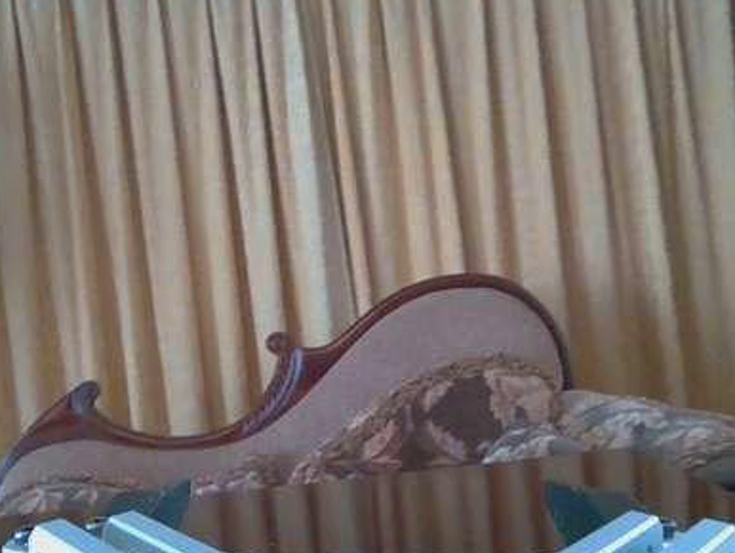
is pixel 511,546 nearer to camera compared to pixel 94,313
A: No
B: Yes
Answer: B
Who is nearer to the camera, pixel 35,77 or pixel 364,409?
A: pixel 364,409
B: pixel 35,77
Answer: A
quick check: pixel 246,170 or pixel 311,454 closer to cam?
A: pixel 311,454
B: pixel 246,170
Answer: A
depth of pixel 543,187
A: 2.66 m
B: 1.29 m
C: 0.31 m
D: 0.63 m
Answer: A
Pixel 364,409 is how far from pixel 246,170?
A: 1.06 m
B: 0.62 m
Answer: A
